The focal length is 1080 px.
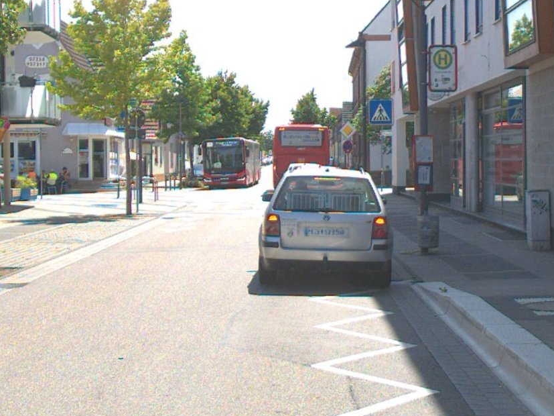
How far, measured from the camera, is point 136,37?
33.1 metres

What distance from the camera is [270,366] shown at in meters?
8.29

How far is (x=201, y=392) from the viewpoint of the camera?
7349mm

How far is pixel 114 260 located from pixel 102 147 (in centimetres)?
4221

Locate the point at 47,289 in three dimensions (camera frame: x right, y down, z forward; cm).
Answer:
(-287, 96, 1370)

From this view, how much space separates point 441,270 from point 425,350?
6636mm

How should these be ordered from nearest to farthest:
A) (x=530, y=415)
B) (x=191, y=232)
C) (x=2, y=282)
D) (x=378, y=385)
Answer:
(x=530, y=415), (x=378, y=385), (x=2, y=282), (x=191, y=232)

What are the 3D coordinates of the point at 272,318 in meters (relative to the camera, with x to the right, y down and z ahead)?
(-0.04, 1.04, 10.84)

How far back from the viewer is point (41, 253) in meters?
19.3

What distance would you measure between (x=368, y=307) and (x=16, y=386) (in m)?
4.86

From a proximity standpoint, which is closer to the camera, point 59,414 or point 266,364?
point 59,414

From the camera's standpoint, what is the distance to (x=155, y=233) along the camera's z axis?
24550mm

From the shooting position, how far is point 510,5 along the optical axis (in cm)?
1970

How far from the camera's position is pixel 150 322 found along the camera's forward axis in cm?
1063

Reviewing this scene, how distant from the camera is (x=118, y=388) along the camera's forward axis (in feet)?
24.6

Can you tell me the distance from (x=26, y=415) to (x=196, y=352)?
7.68 feet

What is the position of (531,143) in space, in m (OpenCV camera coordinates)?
(4.75, -1.15, 19.99)

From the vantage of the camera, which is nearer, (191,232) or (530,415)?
(530,415)

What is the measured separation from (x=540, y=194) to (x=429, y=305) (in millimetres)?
7196

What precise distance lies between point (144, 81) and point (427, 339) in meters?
24.2

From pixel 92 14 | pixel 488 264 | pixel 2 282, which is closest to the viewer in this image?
pixel 2 282

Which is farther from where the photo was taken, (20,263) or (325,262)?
(20,263)

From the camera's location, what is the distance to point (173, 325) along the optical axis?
10418 millimetres
